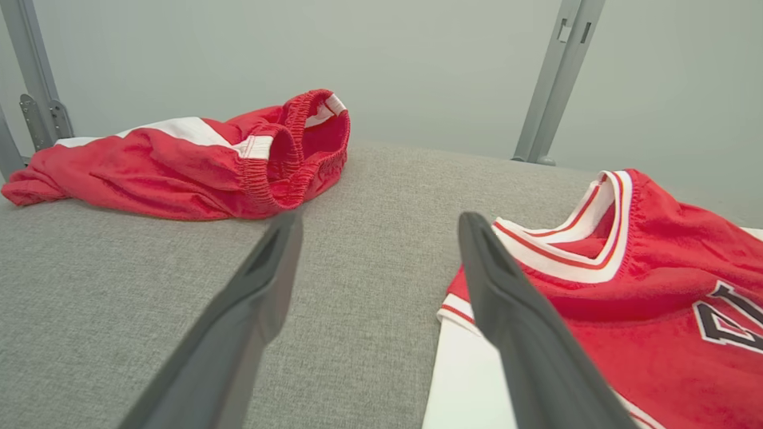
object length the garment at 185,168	28.0 centimetres
